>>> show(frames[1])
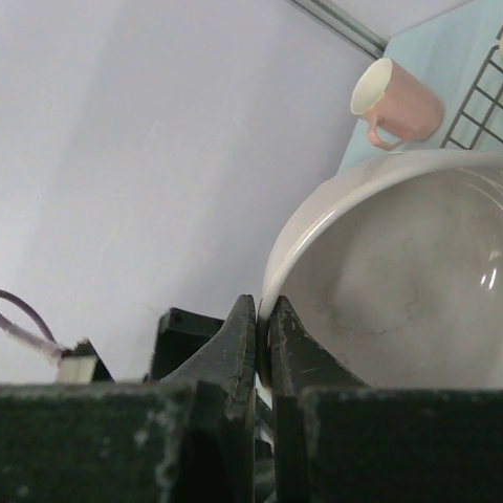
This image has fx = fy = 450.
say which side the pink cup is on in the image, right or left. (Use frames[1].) Right.
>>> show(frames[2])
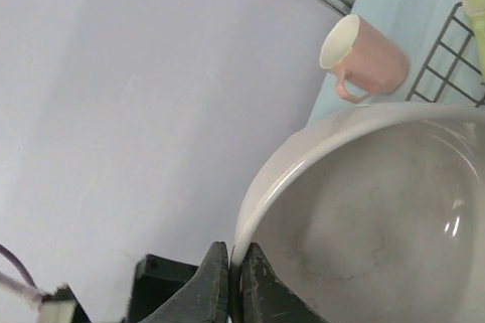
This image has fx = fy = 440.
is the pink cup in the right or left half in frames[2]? Right.
